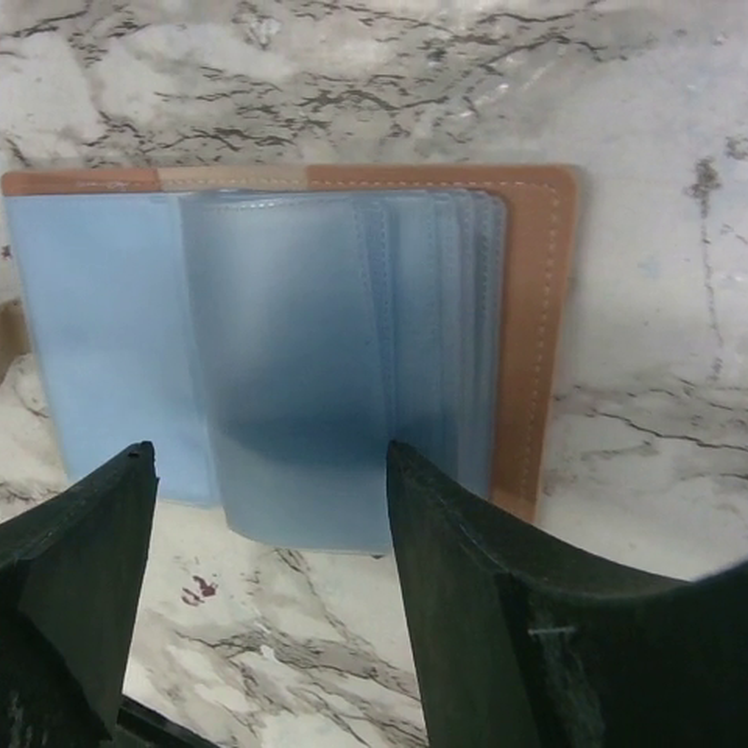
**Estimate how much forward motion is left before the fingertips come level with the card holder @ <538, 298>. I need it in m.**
roughly 0.017 m

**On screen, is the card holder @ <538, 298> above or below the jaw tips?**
above

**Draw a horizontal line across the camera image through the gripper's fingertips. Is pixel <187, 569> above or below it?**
below

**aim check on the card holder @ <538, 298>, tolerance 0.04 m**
no

